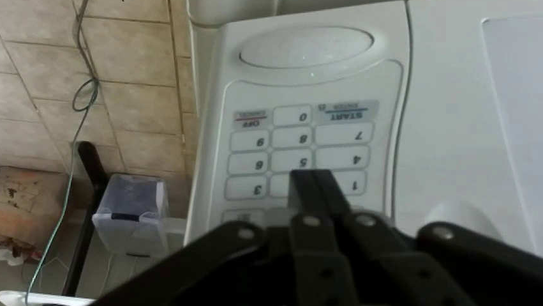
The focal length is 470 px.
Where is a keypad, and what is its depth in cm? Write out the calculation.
Position in the image: (301, 138)
Edges: (229, 154), (368, 147)
Apparent size = √((368 − 229)² + (154 − 147)²) = 139 px
Real size ≈ 5.9 cm
Depth = focal length × real size ÷ apparent size = 470 × 5.9 ÷ 139 = 19.9 cm
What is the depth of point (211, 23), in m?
0.276
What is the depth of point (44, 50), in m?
1.704
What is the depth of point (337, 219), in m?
0.130
